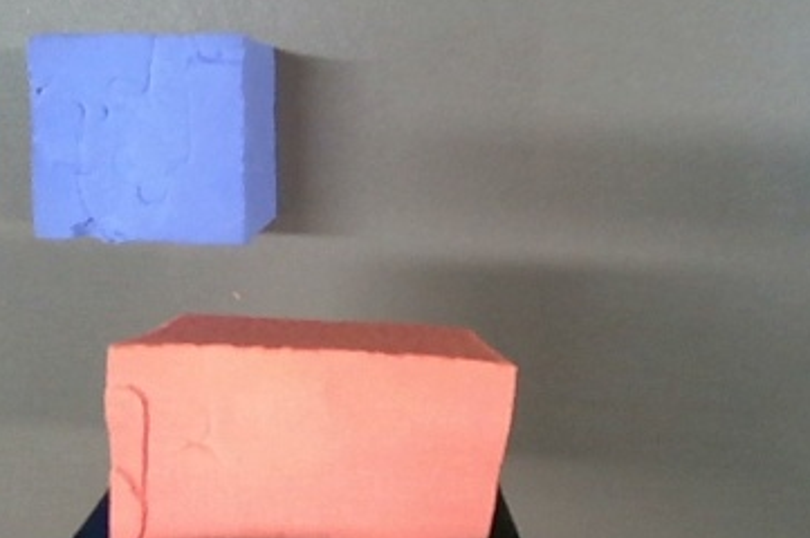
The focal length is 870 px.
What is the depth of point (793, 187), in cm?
29.3
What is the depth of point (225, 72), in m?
0.240
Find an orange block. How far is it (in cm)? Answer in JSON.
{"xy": [308, 447], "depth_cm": 13.1}
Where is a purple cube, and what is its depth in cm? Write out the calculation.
Pixel: (151, 137)
Edge pixels: (152, 34), (152, 243)
Apparent size = 243 − 34 = 209 px
Physical size ≈ 5.9 cm
Depth = focal length × physical size ÷ apparent size = 870 × 5.9 ÷ 209 = 24.6 cm
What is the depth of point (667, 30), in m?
0.288
